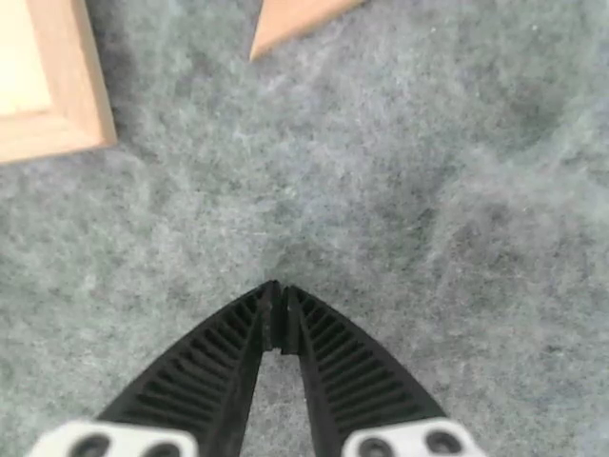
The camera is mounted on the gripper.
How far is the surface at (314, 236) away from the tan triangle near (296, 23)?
2.2 in
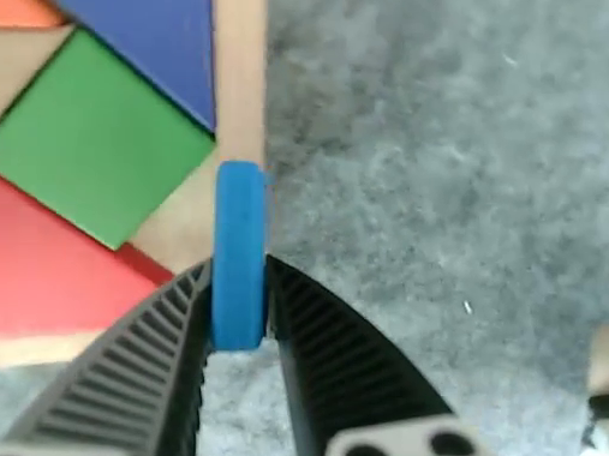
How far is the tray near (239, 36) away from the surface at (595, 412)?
7.3 in
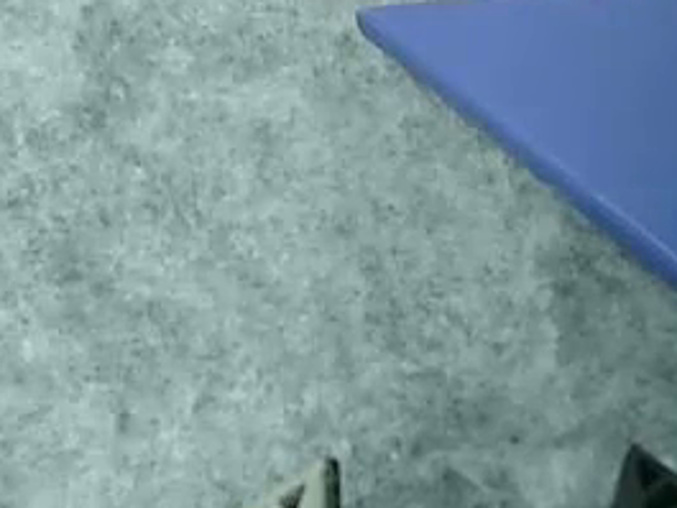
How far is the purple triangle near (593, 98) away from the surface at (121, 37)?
2.6 in
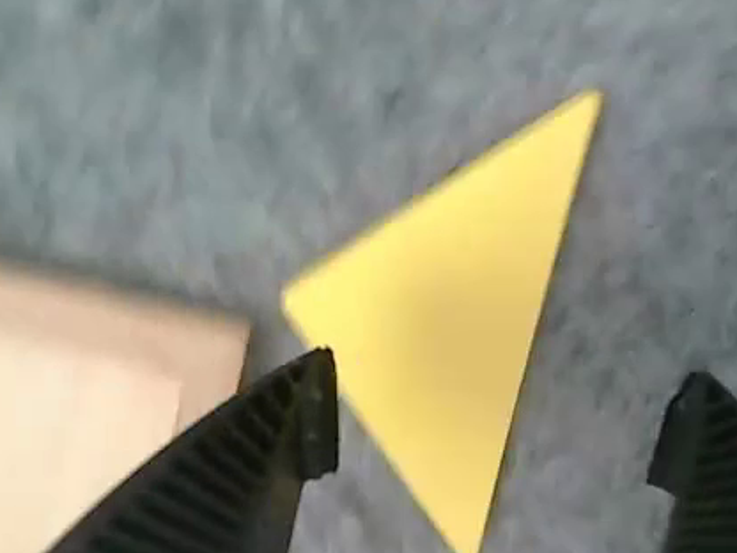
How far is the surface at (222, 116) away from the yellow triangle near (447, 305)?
2.2 in
